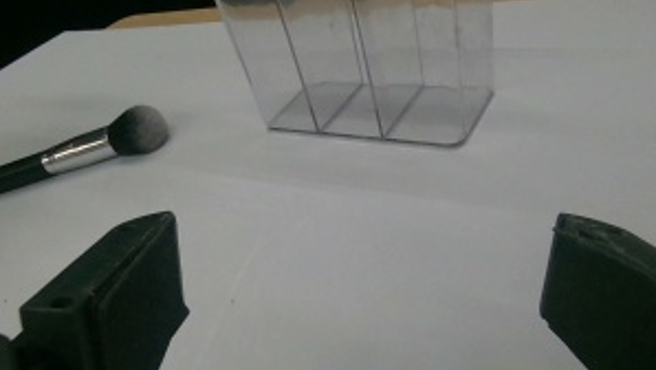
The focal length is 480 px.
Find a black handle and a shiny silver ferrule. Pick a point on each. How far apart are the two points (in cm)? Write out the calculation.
Black handle: at (23, 172), depth ~ 32.1 cm
Shiny silver ferrule: at (86, 148), depth ~ 31.7 cm
Gap in the image plane ~ 4.8 cm
Depth gap = 32.1 - 31.7 = 0.4 cm
Straight-line distance = sqrt(gap in the image plane**2 + depth gap**2) = sqrt(4.8**2 + 0.4**2) = 4.8 cm
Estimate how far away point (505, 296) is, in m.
0.17
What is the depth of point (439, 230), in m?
0.20
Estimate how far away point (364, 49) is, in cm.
21.9
